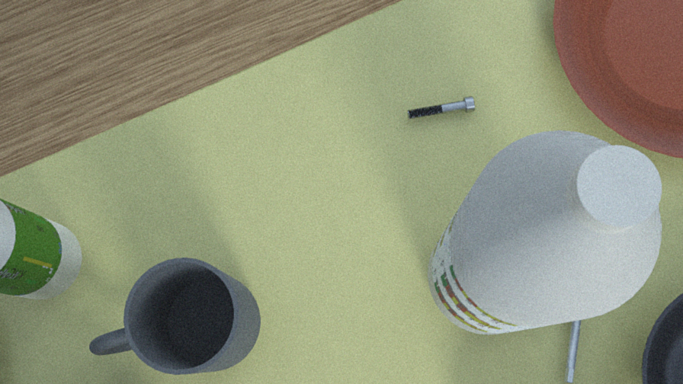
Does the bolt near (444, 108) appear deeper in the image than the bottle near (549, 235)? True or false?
true

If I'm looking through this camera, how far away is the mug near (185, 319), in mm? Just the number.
576

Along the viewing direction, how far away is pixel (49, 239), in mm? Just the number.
533

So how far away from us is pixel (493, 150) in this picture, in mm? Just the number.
600

